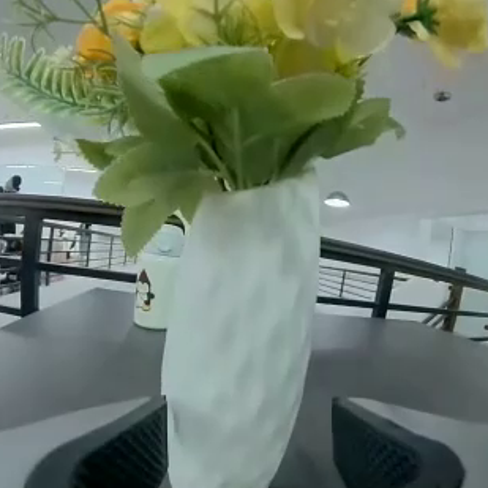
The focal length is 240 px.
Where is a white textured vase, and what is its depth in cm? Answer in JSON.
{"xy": [244, 305], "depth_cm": 8.9}
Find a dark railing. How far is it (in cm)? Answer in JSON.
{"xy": [57, 215], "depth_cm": 63.6}
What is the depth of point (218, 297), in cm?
9.0
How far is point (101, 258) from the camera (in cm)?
456.6
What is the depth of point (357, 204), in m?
4.495
